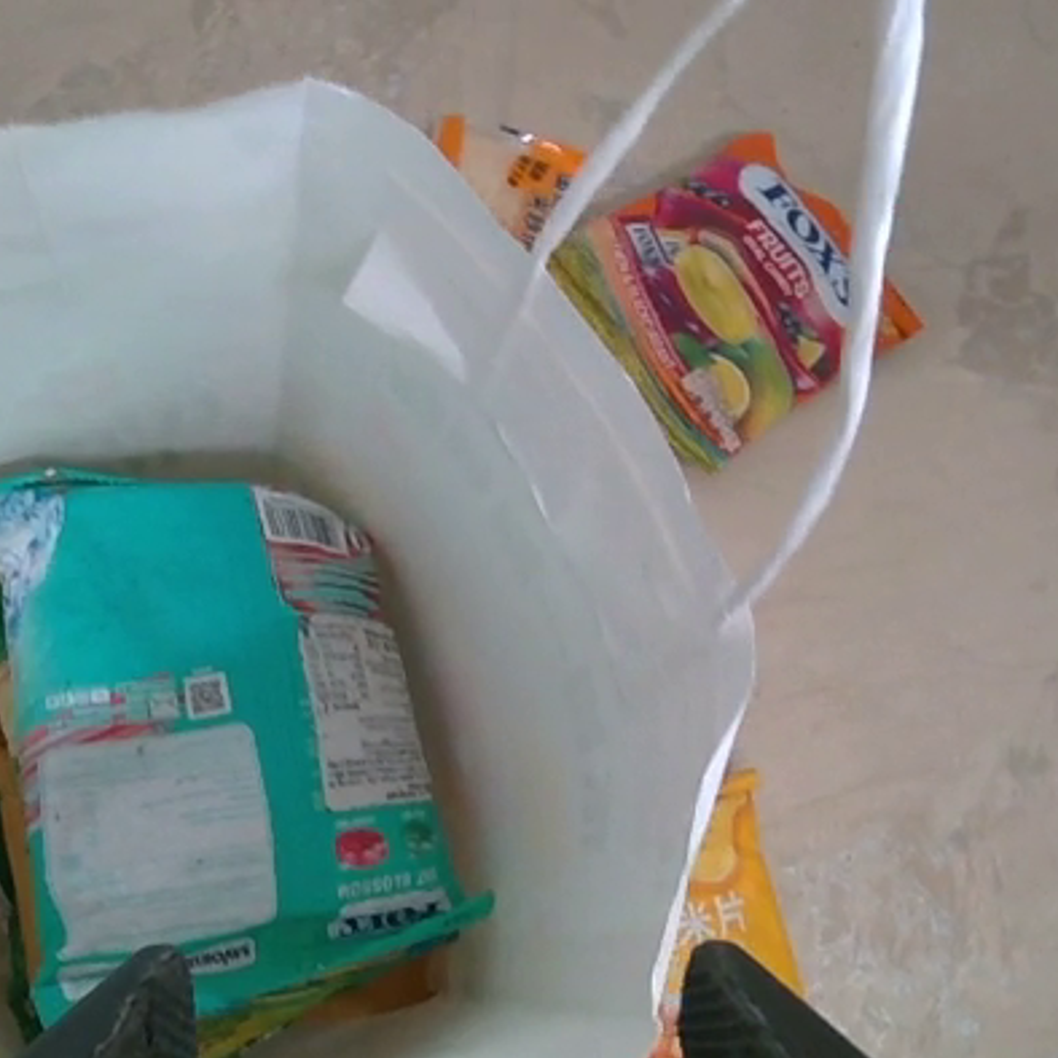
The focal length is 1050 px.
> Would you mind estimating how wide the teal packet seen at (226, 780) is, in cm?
11.7cm.
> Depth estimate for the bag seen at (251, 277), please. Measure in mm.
244mm.
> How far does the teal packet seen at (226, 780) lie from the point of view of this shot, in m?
0.288m.
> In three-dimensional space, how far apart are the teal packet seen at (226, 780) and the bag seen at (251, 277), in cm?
13.2cm.
